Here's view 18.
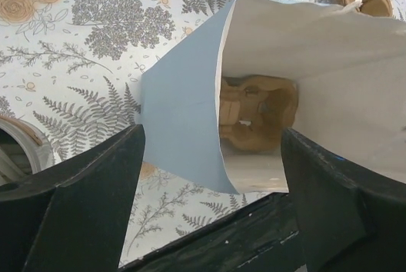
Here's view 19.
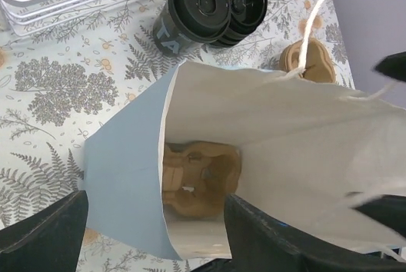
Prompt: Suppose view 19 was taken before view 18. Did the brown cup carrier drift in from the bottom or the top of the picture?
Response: the bottom

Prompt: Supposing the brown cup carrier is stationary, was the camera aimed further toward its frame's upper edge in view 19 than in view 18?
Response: yes

